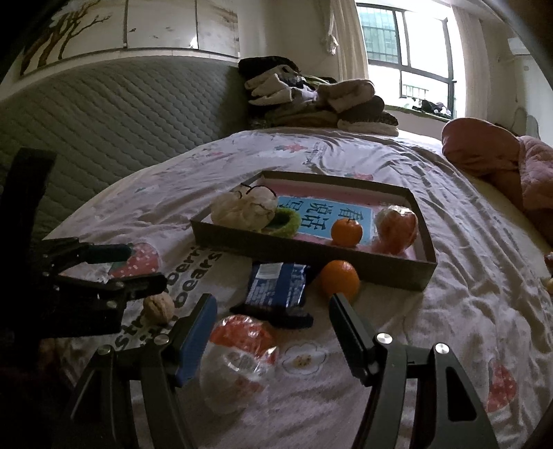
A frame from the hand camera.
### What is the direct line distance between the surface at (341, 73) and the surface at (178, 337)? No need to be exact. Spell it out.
Two thousand eight hundred eighty-three millimetres.

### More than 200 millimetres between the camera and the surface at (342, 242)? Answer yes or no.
Yes.

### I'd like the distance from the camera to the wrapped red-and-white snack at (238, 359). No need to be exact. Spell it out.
One hundred seven millimetres.

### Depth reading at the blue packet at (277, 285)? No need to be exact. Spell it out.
One hundred seventy-five millimetres.

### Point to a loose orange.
(339, 280)

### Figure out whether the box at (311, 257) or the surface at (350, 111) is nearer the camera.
The box at (311, 257).

